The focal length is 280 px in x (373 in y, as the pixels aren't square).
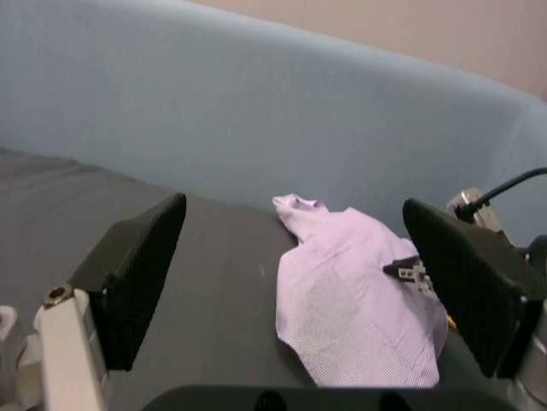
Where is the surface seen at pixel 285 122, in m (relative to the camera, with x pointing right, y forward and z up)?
(0.038, 0.719, 0.166)

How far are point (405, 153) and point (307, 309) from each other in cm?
49.1

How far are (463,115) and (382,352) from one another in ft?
1.84

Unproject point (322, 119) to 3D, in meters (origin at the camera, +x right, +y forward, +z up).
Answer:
(0.134, 0.712, 0.169)

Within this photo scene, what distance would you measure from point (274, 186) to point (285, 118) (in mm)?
141

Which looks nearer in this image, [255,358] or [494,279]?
[494,279]

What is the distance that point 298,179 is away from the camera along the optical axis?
0.76 meters

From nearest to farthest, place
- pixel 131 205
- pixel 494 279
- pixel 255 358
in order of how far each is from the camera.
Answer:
1. pixel 494 279
2. pixel 255 358
3. pixel 131 205

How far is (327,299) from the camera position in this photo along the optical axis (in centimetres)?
41.3

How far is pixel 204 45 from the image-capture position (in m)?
0.68

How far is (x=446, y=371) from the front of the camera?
42.7cm

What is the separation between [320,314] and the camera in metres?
0.40

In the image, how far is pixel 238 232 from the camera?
662 millimetres

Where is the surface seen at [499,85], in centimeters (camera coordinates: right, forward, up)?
(58.9, 70.5, 23.5)

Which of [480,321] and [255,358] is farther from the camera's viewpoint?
[255,358]

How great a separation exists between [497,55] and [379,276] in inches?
26.38

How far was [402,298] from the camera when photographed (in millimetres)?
414

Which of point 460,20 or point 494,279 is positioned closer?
point 494,279

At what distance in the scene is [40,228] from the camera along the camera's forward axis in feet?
1.82

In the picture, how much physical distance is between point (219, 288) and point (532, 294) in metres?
0.47

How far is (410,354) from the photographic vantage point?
36.8 cm

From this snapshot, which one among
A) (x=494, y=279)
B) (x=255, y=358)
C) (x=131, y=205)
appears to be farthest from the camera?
(x=131, y=205)

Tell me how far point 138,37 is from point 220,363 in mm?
613
